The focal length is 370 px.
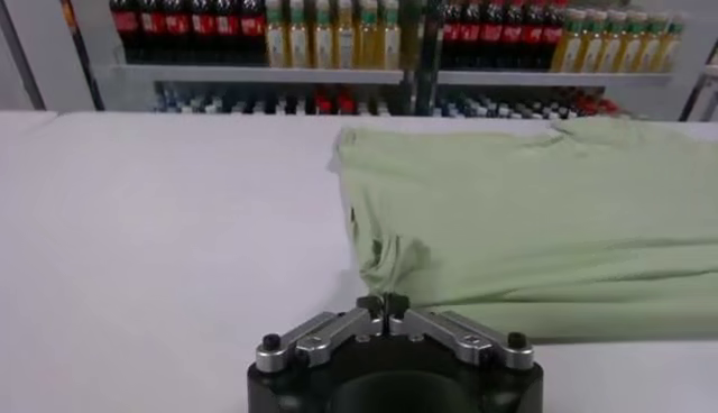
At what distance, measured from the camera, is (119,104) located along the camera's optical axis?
116.2cm

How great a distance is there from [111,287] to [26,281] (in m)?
0.058

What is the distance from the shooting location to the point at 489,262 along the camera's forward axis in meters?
0.285

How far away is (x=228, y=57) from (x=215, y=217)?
996 mm

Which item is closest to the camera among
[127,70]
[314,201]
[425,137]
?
[314,201]

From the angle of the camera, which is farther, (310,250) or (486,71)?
(486,71)

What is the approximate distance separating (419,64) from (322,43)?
305 millimetres

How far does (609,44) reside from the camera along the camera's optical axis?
1.237m

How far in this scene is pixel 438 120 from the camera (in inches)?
21.52

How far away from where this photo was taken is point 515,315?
253 millimetres

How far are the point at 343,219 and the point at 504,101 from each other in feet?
4.572

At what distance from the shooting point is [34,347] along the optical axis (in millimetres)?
204

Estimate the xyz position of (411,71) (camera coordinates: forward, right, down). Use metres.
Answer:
(1.142, 0.161, -0.436)

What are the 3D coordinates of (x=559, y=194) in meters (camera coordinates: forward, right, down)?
(0.383, 0.208, -0.018)

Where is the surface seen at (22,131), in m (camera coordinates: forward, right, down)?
(0.442, -0.405, -0.097)

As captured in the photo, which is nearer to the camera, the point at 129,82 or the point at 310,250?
the point at 310,250

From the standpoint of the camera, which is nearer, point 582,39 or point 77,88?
point 582,39

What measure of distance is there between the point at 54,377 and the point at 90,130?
0.370 meters

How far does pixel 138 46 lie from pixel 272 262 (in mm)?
1155

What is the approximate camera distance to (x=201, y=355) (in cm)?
20.5

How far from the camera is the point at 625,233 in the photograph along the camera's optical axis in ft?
1.070

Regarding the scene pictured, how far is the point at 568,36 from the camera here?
1.214 metres

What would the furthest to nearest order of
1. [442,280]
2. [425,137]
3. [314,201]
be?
[425,137], [314,201], [442,280]
